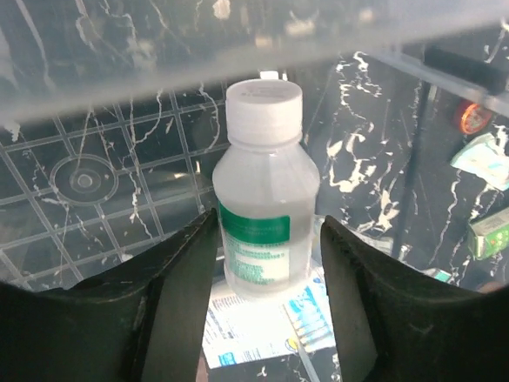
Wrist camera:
- Toward which side of the frame must the box at pixel (130, 51) be moved to get to the white bottle? Say left or right.
- right
- Which vertical direction in the frame gets the white bottle over to the box at pixel (130, 51)?
- up
- fingertips past the box at pixel (130, 51) after moving the gripper 8 cm forward?
- yes
